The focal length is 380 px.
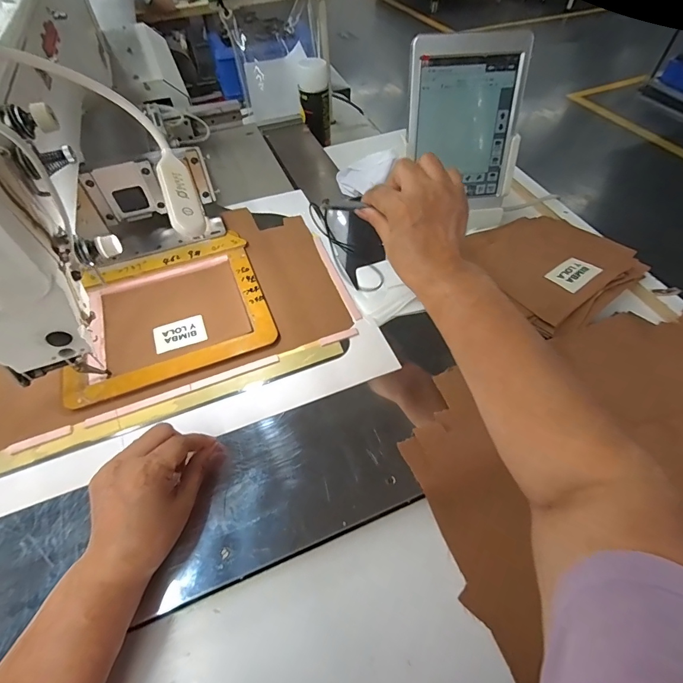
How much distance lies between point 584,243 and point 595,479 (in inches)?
15.83

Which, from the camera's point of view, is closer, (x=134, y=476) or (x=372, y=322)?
(x=134, y=476)

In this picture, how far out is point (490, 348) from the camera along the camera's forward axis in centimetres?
31.2

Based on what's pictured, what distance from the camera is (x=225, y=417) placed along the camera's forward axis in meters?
0.403

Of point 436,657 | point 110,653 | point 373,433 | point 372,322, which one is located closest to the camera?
point 110,653

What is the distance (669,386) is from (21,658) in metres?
0.595

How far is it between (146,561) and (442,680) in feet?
0.809

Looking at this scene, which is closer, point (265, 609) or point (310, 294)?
point (265, 609)

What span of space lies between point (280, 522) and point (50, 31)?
0.621m

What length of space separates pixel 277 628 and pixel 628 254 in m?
0.603

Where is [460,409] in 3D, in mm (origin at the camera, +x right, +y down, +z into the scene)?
(125, 72, 397)

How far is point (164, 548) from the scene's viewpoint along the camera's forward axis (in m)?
0.305

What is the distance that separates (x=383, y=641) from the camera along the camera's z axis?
308 millimetres

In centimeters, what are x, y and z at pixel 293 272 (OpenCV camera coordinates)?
(-6.5, -9.4, 52.0)

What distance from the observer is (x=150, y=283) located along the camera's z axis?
1.672ft

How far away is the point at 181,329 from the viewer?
1.527ft

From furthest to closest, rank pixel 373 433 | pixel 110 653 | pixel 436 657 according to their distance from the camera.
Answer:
pixel 373 433
pixel 436 657
pixel 110 653

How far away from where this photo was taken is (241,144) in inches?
28.68

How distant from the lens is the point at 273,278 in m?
0.512

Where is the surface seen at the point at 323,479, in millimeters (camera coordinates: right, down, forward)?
(-17, 133, 366)

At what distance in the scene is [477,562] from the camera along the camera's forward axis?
33.4 cm

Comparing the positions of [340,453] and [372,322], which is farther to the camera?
[372,322]
